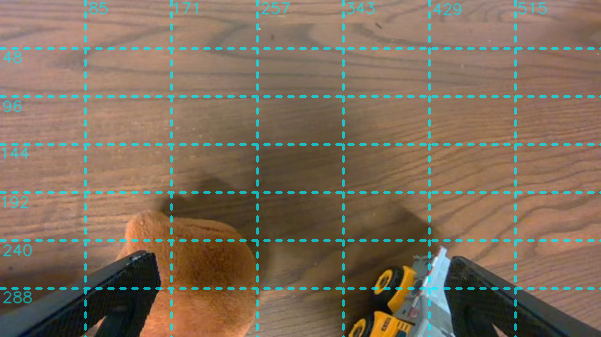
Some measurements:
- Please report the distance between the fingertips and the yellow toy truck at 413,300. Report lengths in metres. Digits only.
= 0.134
